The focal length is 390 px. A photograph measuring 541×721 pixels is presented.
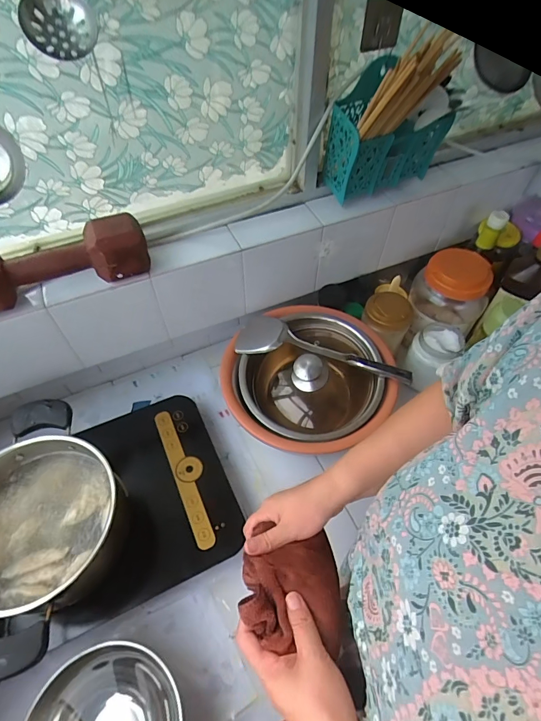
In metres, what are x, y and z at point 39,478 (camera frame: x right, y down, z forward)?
(-0.326, 0.167, 0.551)

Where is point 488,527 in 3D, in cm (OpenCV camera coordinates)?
(13.5, 10.4, 24.2)

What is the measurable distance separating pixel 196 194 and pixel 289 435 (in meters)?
0.415

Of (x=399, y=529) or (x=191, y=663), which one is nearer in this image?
(x=399, y=529)

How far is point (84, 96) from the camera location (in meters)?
0.475

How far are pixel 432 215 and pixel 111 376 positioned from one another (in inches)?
28.30

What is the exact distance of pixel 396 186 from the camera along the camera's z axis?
70.4 centimetres

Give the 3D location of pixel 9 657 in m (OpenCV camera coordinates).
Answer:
(-0.262, 0.297, 0.391)

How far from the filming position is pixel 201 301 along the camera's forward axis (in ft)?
2.214

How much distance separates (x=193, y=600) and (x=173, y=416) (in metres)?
0.288

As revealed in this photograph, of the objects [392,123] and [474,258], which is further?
[474,258]

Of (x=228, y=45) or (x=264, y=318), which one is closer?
(x=228, y=45)

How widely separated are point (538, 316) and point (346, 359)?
0.385 metres

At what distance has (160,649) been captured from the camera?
534mm

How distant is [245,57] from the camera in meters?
0.521

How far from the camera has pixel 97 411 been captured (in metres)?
0.762

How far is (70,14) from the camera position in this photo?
0.410 meters

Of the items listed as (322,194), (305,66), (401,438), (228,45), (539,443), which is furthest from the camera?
(322,194)

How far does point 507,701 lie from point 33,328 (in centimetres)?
63.0

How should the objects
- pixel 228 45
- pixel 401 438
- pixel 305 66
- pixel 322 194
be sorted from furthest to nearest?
1. pixel 322 194
2. pixel 305 66
3. pixel 228 45
4. pixel 401 438

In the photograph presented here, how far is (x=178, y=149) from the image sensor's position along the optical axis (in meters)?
0.569

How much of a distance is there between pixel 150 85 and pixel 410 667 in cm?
65.3

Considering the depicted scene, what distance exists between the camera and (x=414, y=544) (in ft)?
0.912
